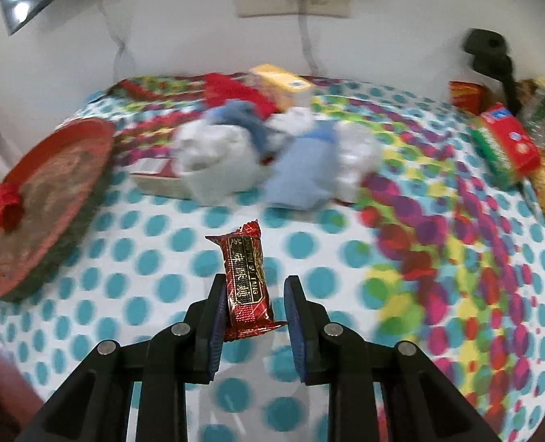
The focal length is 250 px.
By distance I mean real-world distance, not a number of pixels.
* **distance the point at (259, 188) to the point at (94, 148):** 29 cm
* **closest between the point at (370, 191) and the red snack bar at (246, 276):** The red snack bar at (246, 276)
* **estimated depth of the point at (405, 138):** 26 cm
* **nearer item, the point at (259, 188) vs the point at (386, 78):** The point at (259, 188)
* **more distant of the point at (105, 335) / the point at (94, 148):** The point at (94, 148)
